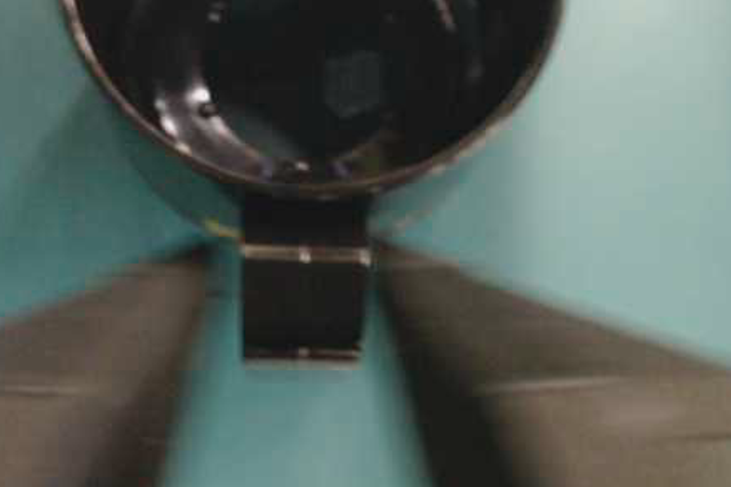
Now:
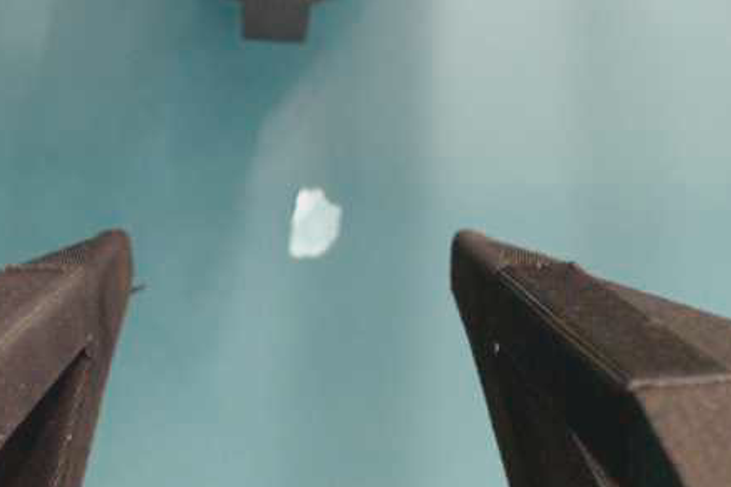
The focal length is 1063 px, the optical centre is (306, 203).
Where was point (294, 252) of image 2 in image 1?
out of view
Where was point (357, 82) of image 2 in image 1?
hidden
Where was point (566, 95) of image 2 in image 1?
hidden
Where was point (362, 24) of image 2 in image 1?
hidden
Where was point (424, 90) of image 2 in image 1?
hidden
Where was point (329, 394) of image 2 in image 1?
out of view
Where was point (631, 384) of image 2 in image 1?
on the gripper
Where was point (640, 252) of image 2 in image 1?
out of view
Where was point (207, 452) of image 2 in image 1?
out of view
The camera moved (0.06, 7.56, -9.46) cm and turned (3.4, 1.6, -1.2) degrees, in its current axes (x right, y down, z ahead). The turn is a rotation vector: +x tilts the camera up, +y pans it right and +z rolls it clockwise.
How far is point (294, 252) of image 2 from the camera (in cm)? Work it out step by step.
Same point in image 1: out of view, so can't triangulate
Depth by eye ≈ 27.9 cm
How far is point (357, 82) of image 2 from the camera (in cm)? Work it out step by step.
Same point in image 1: hidden, so can't triangulate
Depth by eye ≈ 29.4 cm
